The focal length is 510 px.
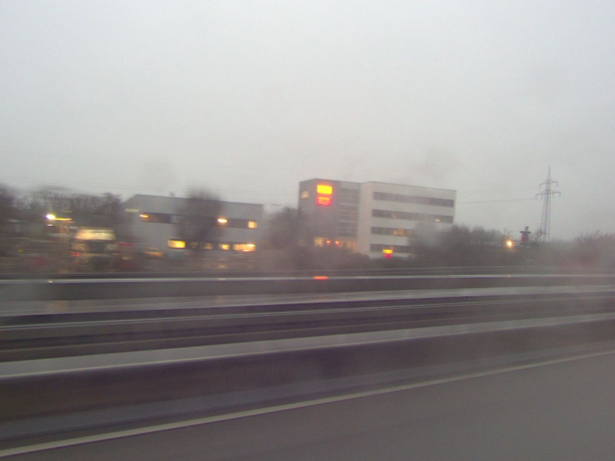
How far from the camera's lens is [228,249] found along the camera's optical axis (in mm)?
25422

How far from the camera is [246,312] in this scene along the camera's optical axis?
6.17 metres

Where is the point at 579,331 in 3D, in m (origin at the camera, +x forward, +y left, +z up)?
(9.89, -5.10, -1.84)

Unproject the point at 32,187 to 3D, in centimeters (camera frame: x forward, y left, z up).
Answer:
(1939, 1085, 164)

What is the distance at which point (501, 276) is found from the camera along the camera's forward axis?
925 cm

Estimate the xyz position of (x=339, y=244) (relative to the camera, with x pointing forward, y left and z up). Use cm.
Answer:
(3012, -186, -80)

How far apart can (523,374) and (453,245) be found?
34.3 m

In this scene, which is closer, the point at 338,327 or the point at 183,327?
the point at 183,327

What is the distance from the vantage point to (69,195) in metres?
19.8

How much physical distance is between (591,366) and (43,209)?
19.1 meters

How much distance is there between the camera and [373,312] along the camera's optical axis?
728 cm

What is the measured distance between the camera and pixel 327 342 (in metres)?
7.91

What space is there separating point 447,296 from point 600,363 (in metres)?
2.66

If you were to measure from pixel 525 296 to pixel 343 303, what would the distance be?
416 cm

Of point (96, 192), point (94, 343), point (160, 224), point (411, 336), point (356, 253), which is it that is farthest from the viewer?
point (160, 224)

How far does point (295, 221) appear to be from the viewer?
53928mm

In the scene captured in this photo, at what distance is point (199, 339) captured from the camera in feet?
18.9

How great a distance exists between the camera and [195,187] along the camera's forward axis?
44.6 metres

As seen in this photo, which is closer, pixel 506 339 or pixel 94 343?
pixel 94 343

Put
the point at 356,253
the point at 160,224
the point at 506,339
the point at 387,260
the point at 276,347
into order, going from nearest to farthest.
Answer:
the point at 276,347, the point at 506,339, the point at 356,253, the point at 387,260, the point at 160,224

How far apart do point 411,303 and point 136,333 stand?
4.19 m

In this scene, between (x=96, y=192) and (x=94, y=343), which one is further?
(x=96, y=192)

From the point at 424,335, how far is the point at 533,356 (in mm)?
1571
